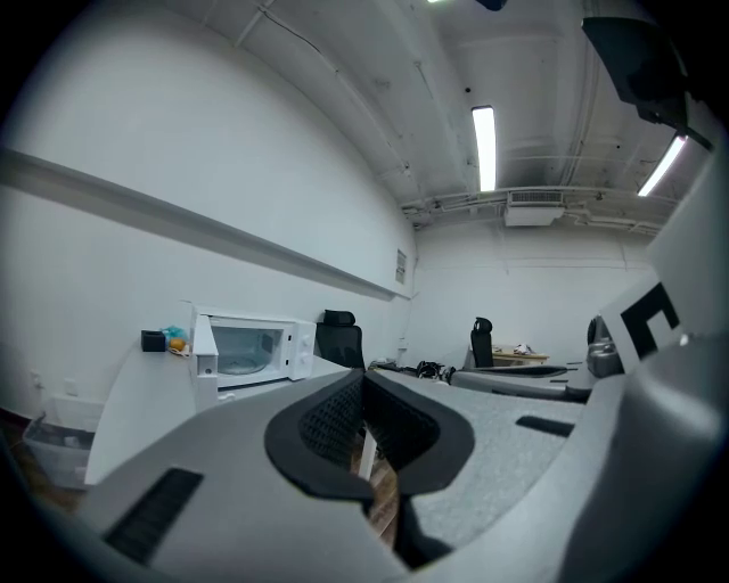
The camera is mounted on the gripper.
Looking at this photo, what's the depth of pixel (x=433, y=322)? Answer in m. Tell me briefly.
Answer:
That's 3.0 m.
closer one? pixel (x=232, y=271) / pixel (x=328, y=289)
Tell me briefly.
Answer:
It's pixel (x=232, y=271).
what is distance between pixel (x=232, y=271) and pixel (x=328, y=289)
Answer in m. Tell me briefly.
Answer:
About 0.9 m, straight-line.
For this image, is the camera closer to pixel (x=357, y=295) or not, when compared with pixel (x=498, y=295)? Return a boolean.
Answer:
true
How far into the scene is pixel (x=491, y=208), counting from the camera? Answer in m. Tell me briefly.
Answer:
Close to 2.7 m.
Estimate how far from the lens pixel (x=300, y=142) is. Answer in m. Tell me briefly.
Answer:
Looks like 1.2 m.
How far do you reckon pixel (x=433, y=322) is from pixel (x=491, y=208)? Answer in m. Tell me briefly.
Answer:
It comes to 2.5 m.
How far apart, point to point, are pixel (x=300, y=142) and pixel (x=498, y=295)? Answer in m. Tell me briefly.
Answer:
roughly 3.5 m
